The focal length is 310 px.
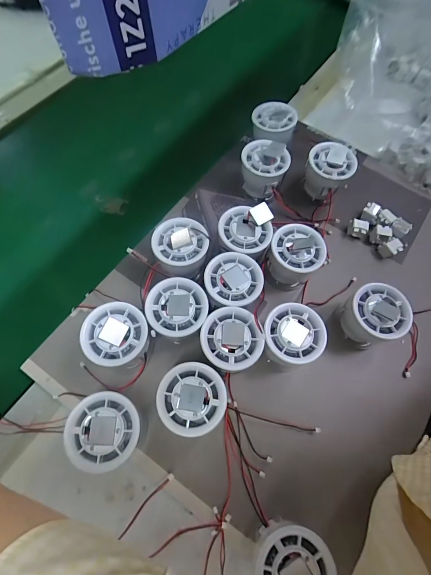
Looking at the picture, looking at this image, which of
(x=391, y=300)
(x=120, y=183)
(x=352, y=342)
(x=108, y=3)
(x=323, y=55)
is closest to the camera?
(x=108, y=3)

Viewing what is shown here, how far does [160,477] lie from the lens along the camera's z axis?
0.920 feet

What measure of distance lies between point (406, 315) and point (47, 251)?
1.795ft

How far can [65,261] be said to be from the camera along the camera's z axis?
1.809 ft

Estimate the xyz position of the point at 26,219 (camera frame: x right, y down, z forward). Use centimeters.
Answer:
(-31.6, -11.4, 51.6)

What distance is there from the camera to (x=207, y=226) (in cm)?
39.4

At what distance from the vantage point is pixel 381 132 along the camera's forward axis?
447mm

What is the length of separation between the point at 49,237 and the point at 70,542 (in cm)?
49.7

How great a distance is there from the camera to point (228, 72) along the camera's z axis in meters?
0.549

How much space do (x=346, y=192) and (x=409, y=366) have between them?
10.11 inches

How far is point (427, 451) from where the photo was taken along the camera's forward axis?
11.20 inches

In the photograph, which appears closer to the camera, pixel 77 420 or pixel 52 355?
pixel 77 420

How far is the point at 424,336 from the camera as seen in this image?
0.347 metres

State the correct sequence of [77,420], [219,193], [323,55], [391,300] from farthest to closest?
[323,55], [219,193], [391,300], [77,420]

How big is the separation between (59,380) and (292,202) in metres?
0.353

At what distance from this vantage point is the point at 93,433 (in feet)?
0.798

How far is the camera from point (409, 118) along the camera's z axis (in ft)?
1.567

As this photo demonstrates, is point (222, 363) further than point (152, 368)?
No

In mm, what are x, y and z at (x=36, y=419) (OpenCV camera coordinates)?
(-173, 127, 297)

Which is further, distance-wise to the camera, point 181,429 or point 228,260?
point 228,260

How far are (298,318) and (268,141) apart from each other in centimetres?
22.1

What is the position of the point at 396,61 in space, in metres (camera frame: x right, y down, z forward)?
(0.297, -0.371, 0.506)

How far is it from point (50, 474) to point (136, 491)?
3.07 inches
